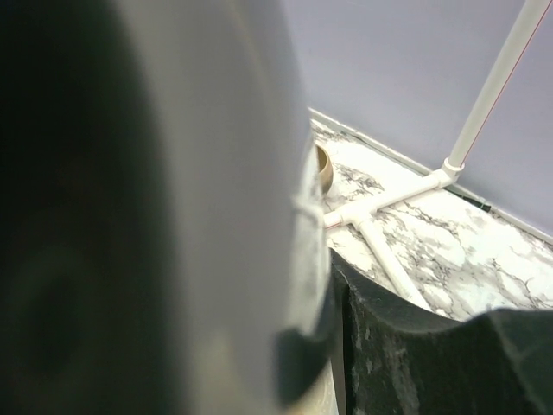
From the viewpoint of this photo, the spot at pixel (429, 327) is sixty-five millimetres away.
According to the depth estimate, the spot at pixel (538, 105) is four hundred fifty millimetres from the camera.
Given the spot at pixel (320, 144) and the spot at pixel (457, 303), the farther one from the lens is the spot at pixel (320, 144).
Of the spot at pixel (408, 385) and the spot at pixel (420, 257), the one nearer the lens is the spot at pixel (408, 385).
